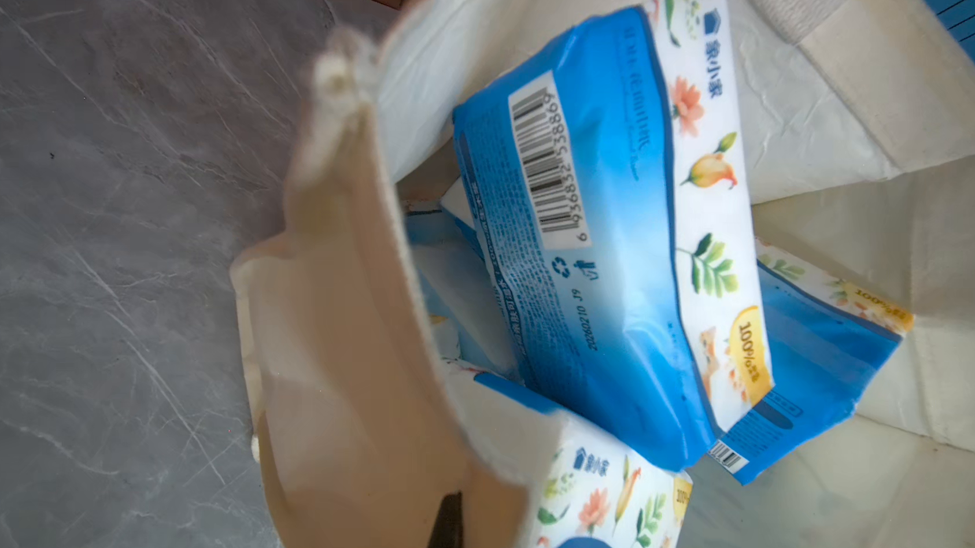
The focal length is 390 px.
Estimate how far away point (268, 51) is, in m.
0.345
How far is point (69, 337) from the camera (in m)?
0.266
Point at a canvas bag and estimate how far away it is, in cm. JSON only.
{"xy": [869, 103], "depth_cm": 13.2}
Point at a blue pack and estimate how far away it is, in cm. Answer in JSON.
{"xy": [599, 141], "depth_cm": 10.2}
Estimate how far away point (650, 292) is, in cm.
11.6
